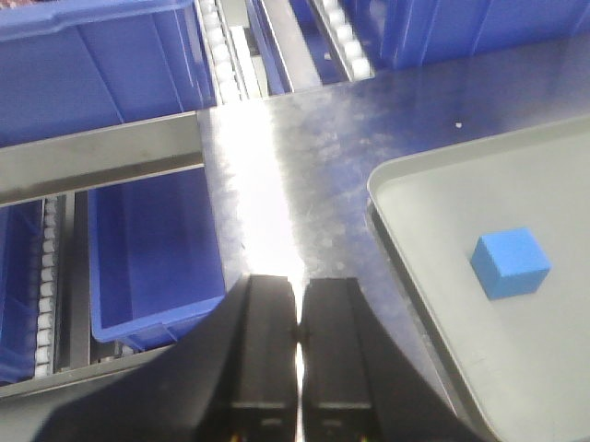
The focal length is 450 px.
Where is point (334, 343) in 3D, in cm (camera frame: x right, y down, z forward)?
(1.0, 2.9, 9.2)

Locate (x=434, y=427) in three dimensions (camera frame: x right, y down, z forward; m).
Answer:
(0.022, 0.033, 0.066)

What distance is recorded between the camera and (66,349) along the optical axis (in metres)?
0.981

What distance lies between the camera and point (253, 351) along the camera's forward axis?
9.2cm

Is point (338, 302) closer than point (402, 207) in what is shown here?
Yes

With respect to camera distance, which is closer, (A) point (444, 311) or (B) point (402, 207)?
(A) point (444, 311)

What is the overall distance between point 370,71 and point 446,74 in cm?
10.9

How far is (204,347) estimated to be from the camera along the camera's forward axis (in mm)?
86

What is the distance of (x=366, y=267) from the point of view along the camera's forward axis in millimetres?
362

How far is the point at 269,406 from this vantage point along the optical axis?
0.078 m

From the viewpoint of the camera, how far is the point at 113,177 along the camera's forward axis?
0.585 m

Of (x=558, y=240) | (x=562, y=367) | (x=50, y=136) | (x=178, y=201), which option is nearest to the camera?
(x=562, y=367)

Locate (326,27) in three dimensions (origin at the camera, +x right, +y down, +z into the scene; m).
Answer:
(0.062, -0.251, 0.667)

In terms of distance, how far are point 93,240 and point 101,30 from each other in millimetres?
565

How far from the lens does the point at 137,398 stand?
6.8 cm

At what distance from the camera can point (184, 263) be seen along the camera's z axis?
40.34 inches

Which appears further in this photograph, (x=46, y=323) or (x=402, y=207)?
(x=46, y=323)

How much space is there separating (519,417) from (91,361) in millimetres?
881

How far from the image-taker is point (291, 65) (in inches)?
22.03

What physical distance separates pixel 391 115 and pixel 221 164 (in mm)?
185

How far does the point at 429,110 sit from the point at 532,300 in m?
0.231

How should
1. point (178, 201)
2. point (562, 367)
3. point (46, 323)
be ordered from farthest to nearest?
point (178, 201), point (46, 323), point (562, 367)

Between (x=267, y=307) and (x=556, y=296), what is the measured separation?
0.974 feet
